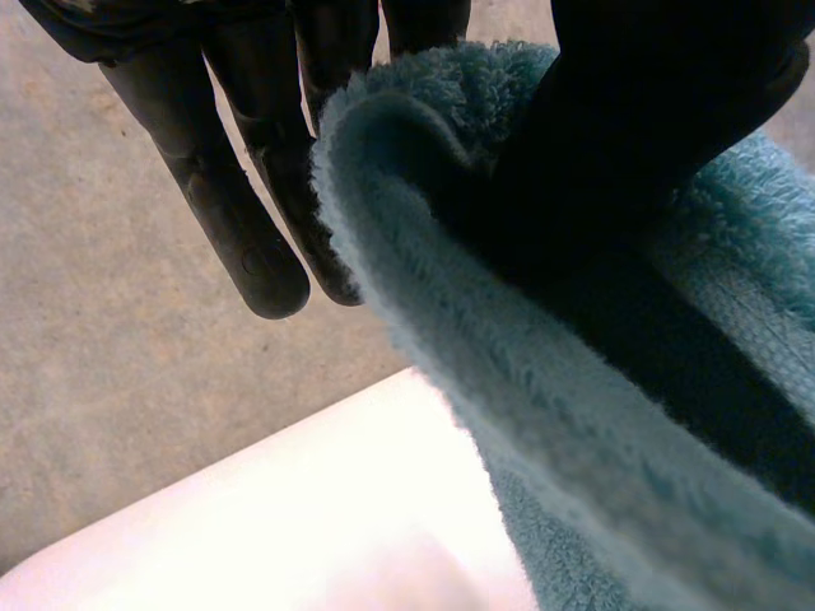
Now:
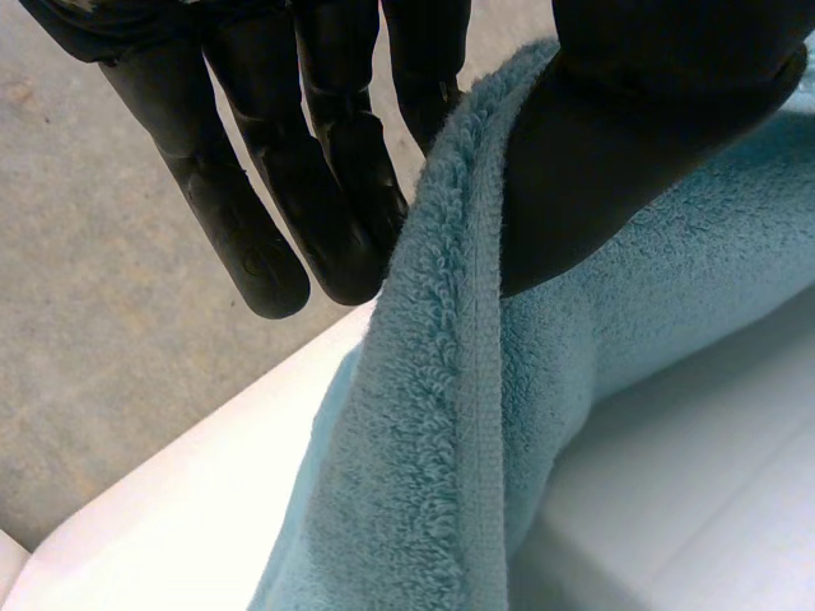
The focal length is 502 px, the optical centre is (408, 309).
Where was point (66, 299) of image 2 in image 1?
[97, 314]
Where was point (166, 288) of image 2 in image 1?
[200, 319]
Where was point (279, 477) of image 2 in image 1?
[282, 566]
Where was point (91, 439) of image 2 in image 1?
[85, 467]
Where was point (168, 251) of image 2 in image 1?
[211, 282]
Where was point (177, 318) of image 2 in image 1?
[205, 353]
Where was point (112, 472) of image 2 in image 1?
[99, 507]
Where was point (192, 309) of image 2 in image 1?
[223, 347]
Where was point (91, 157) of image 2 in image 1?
[156, 175]
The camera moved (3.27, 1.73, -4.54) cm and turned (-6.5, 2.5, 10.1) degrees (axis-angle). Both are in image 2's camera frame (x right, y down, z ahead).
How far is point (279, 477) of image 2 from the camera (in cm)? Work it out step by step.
Same point in image 1: (282, 566)
Lens distortion: small
With the camera's turn undone = (282, 566) rotated by (6.5, -2.5, -10.1) degrees = (306, 519)
Disparity in y = 519 - 477 = 42 px
Pixels from centre = 519 - 309 = 210 px
Depth = (focal length * move down - pixels from centre * move ahead) / disparity = (502 * 1.73 - 210 * (-4.54)) / 42 = (868.46 - (-953.4)) / 42 = 1821.86 / 42 = 43.4 cm
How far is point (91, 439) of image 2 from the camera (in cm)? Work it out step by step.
Same point in image 1: (85, 467)
Lens distortion: small
With the camera's turn undone = (85, 467) rotated by (6.5, -2.5, -10.1) degrees = (93, 465)
Disparity in y = 465 - 439 = 26 px
Pixels from centre = 465 - 309 = 156 px
Depth = (focal length * move down - pixels from centre * move ahead) / disparity = (502 * 1.73 - 156 * (-4.54)) / 26 = (868.46 - (-708.24)) / 26 = 1576.7 / 26 = 60.6 cm
